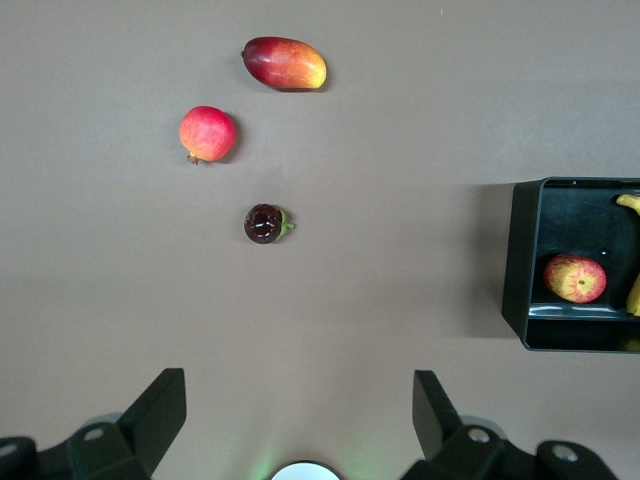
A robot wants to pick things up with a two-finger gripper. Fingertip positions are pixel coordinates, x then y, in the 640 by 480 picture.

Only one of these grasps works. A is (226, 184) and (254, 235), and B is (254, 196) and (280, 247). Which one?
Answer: B

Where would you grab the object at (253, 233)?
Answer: [[253, 200], [280, 243]]

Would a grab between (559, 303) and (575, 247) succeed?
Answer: Yes

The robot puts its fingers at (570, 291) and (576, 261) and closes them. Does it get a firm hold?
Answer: No

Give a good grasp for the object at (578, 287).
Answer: [[556, 301], [585, 250]]

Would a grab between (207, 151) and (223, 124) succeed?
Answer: No

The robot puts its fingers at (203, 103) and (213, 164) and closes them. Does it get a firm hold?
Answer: Yes

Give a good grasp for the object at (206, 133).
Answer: [[203, 164], [217, 104]]

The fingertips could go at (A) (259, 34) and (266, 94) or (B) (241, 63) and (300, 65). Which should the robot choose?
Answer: A

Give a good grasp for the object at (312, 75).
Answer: [[282, 96], [287, 34]]

